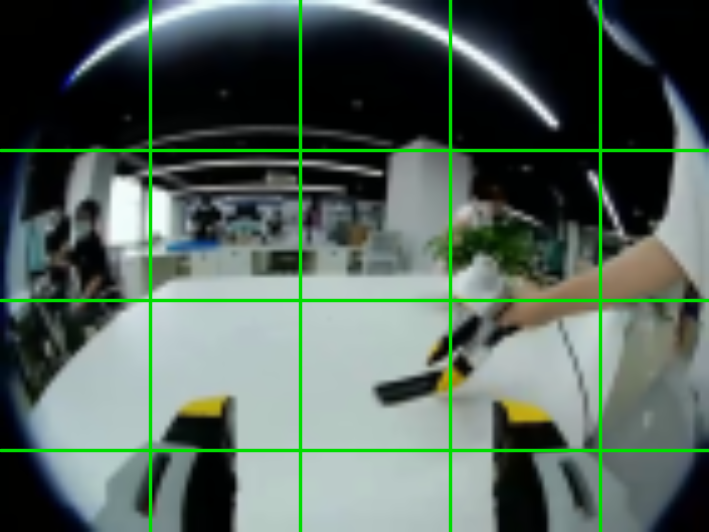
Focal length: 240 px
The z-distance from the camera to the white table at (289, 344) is 0.456 metres.
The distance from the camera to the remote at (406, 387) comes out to 0.325 metres.
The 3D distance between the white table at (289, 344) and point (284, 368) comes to 0.091 metres.
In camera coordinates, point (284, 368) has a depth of 0.369 metres.
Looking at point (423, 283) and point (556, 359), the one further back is point (423, 283).
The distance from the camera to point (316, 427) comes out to 0.251 metres.
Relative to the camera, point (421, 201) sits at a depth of 2.858 metres.
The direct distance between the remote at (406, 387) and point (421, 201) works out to 2.901 metres.
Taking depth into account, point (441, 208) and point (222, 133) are 3.430 metres apart.
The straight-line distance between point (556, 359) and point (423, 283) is 0.757 metres.
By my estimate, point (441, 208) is 2.947 metres from the camera.
